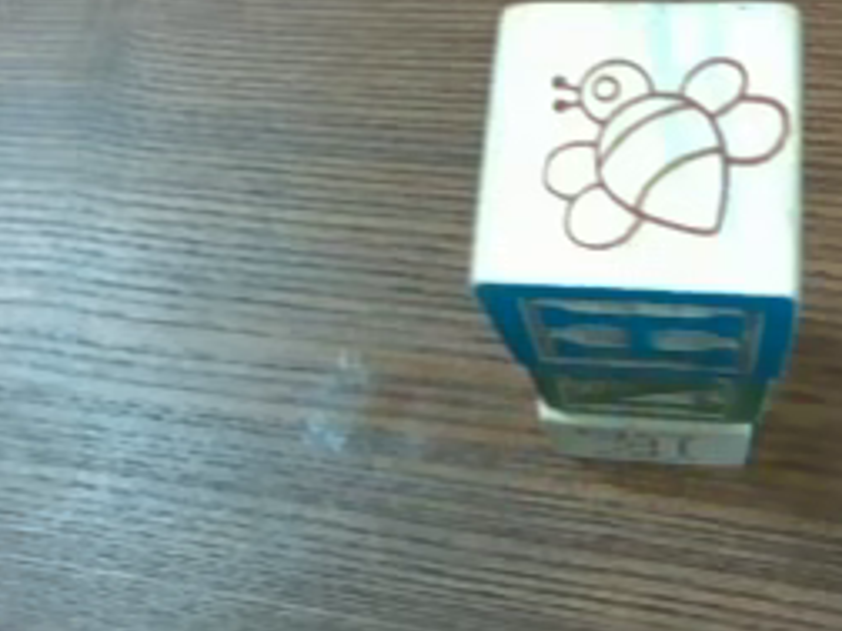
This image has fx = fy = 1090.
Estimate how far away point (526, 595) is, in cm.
17.5
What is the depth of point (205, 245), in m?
0.208
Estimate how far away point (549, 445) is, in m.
0.183
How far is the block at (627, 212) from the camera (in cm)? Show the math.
Real span: about 3.0 cm
Edges: (479, 212), (800, 212)
Span in the image = 800 - 479 = 321 px
Distance = focal length * real span / span in the image = 1090 * 3.0 / 321 = 10.2 cm
